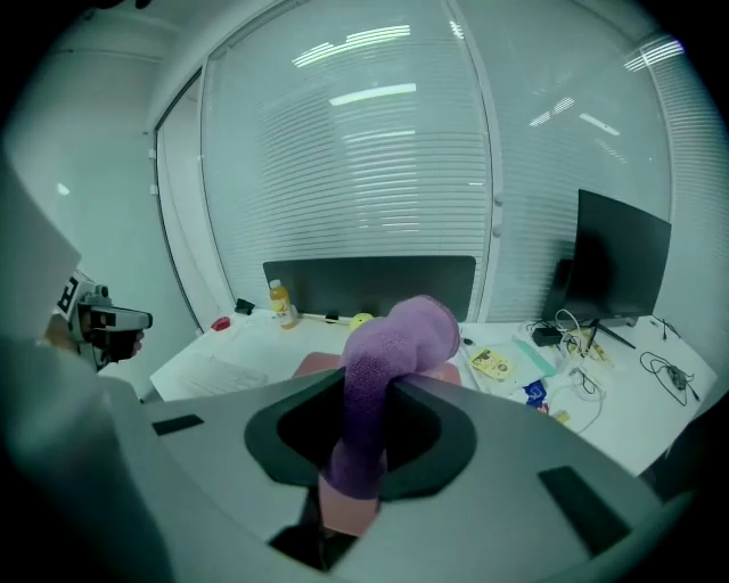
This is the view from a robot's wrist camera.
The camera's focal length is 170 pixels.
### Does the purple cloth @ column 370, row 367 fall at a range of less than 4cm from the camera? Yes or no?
no

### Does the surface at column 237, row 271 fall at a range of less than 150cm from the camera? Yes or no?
yes

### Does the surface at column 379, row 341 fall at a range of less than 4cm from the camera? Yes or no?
no

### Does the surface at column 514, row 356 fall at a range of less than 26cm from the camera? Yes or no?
no

